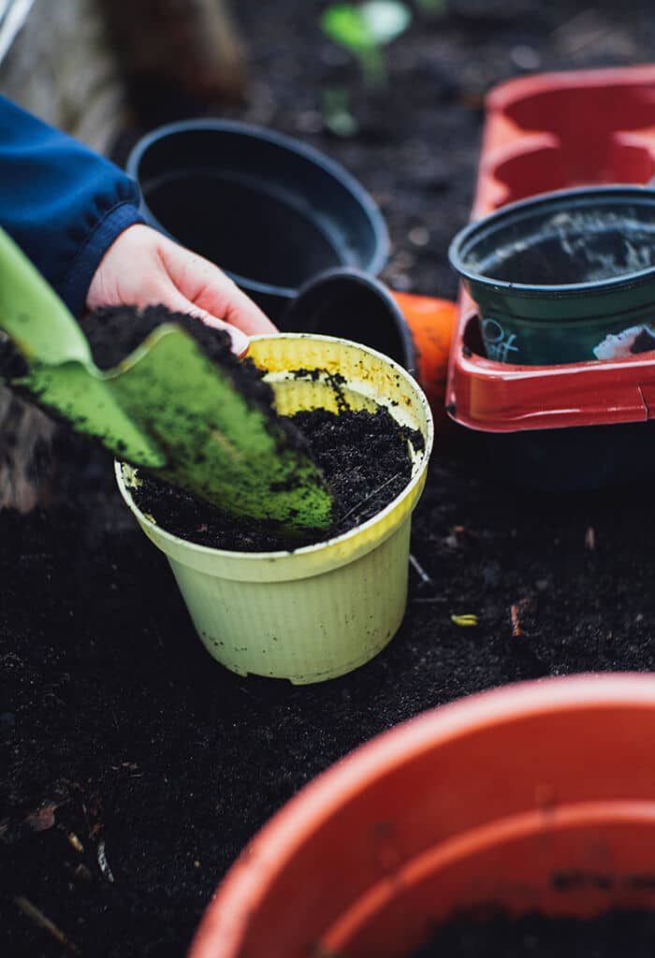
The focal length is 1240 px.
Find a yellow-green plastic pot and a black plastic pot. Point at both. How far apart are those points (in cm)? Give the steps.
Yellow-green plastic pot: pixel (320, 577), depth ≈ 45.2 cm
Black plastic pot: pixel (256, 206), depth ≈ 68.0 cm
Difference in the image plane ≈ 18.9 cm
Depth difference = 68.0 - 45.2 = 22.8 cm
Distance = sqrt(difference in the image plane^2 + depth difference^2) = sqrt(18.9^2 + 22.8^2) = 29.6 cm
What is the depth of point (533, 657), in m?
0.50
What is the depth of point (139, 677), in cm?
49.8
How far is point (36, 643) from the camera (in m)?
0.50
